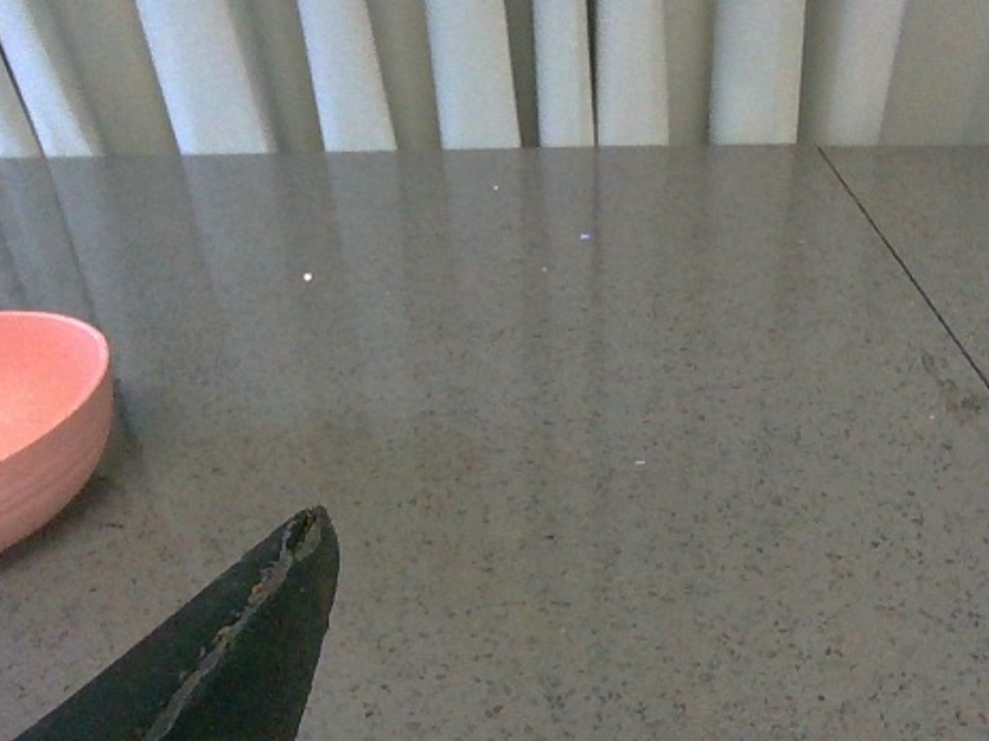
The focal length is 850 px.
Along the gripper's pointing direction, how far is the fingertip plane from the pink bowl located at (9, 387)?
Along where the gripper points, the separation between its tips and the pink bowl is 23.4 cm.

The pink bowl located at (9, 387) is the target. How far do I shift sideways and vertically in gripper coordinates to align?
Aligning the claw with the pink bowl located at (9, 387) in the gripper's frame takes 26.4 cm left and 13.7 cm down.

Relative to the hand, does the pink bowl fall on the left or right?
In the photo, the pink bowl is found to the left of the gripper.

